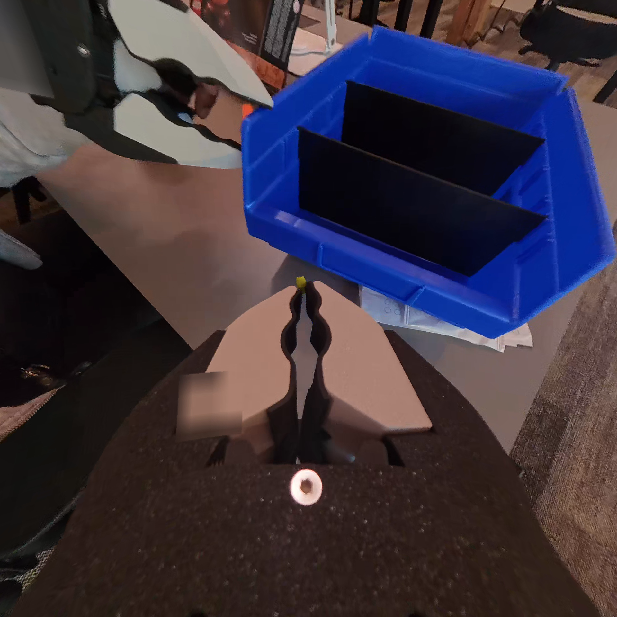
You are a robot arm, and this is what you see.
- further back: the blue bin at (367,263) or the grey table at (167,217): the grey table
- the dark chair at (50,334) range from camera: 33.4 cm
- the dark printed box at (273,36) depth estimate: 36.9 cm
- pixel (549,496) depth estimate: 75.7 cm
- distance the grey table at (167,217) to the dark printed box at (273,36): 31.6 cm
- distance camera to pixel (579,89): 205.7 cm
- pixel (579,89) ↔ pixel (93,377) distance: 348.2 cm
